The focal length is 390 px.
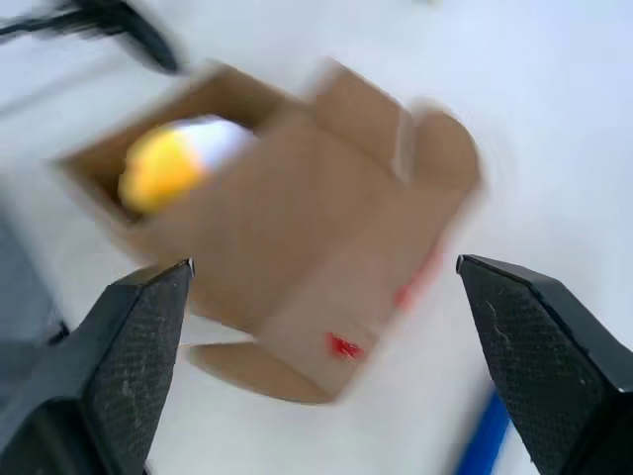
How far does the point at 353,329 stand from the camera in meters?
0.205

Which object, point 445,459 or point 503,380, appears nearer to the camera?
point 503,380

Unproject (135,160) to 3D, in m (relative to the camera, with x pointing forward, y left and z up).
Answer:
(0.266, 0.119, 0.052)

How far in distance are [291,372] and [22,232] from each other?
0.251m

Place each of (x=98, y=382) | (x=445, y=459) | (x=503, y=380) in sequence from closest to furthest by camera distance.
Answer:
(x=98, y=382) < (x=503, y=380) < (x=445, y=459)

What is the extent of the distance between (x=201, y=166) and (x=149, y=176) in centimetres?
3.4

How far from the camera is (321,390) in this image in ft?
0.622

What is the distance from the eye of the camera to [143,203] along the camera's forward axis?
0.256 m

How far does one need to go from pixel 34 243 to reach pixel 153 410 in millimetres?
287

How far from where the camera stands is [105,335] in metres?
0.060

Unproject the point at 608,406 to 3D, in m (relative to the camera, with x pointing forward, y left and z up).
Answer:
(0.055, -0.042, -0.024)

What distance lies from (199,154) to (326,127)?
0.287 ft

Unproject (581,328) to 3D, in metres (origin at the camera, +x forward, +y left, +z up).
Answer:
(0.063, -0.044, -0.015)

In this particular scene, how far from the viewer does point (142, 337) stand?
0.228 ft

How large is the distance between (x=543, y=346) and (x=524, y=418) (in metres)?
0.016

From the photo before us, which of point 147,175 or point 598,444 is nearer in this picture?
point 598,444

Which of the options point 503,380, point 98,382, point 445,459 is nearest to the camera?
point 98,382

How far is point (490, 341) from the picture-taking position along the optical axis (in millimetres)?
88

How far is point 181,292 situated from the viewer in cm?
9.7

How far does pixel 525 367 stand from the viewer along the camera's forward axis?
0.238 feet

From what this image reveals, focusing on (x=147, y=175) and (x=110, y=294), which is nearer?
(x=110, y=294)

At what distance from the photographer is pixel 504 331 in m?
0.080
